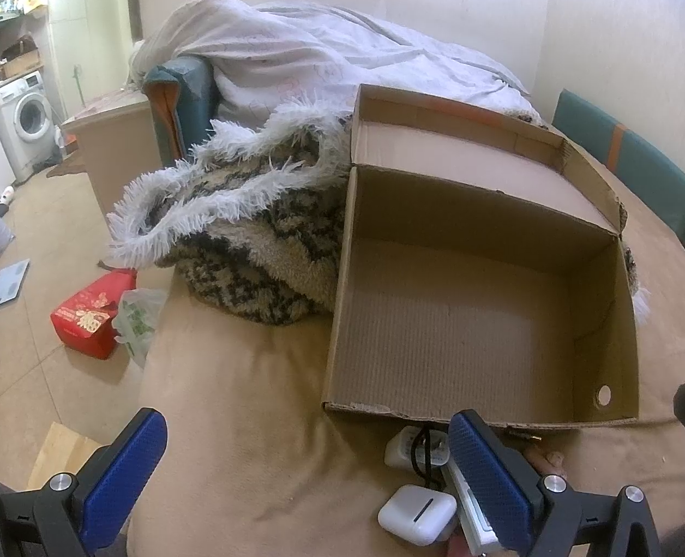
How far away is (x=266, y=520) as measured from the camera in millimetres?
190

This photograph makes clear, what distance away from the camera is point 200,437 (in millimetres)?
230

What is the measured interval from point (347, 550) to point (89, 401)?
31.63 inches

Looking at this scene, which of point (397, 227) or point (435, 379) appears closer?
point (435, 379)

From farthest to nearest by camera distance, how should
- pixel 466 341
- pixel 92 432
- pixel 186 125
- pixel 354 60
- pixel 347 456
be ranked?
pixel 354 60 → pixel 92 432 → pixel 186 125 → pixel 466 341 → pixel 347 456

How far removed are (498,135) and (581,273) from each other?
0.649 feet

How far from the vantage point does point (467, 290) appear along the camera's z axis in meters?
0.33

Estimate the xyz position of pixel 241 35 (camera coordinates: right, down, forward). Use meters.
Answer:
(-0.162, -0.438, 0.463)

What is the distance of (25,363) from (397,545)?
1.13 meters

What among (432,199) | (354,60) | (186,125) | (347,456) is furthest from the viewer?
(354,60)

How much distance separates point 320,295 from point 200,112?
38.8 centimetres

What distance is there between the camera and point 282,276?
11.85 inches

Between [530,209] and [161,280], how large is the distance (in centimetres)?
93.0

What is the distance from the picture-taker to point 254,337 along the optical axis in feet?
1.01

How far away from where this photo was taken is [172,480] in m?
0.20

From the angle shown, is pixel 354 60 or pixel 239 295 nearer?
pixel 239 295

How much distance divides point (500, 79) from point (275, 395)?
163.2 cm

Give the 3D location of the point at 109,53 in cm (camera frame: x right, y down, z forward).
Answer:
(-185.2, -198.5, 184.1)

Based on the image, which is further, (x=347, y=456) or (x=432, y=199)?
(x=432, y=199)

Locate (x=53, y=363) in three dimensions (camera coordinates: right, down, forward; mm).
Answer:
(-843, 228, 689)

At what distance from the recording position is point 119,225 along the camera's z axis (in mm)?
325

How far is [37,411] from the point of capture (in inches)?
22.64

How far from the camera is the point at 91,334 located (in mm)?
671
